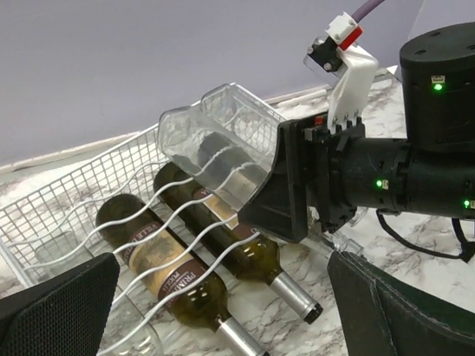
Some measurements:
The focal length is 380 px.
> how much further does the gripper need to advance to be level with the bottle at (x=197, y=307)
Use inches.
4.4in
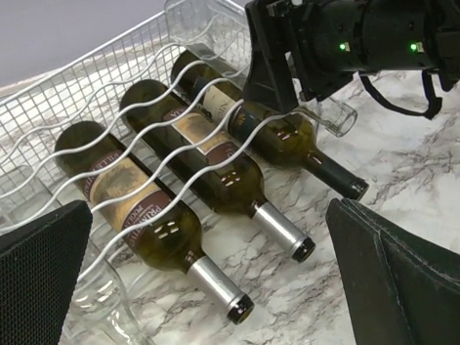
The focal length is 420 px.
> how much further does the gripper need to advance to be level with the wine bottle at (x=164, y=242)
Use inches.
4.7in
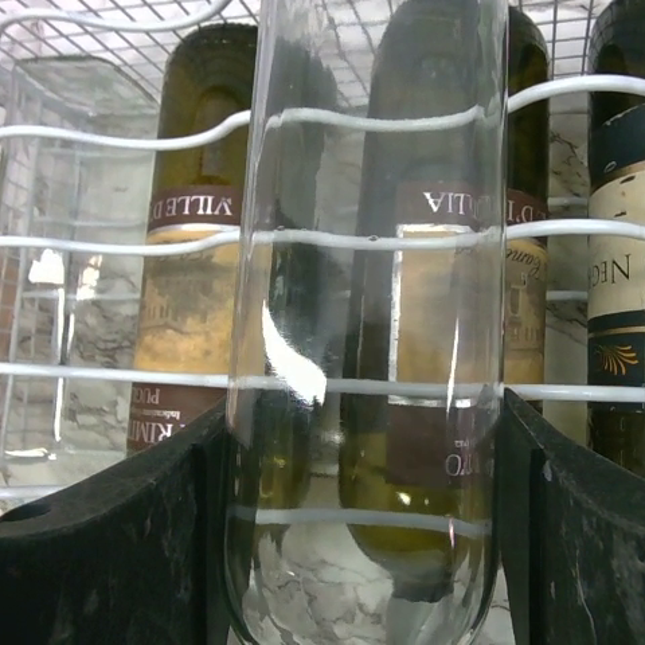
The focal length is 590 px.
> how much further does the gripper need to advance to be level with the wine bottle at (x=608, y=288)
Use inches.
2.0in
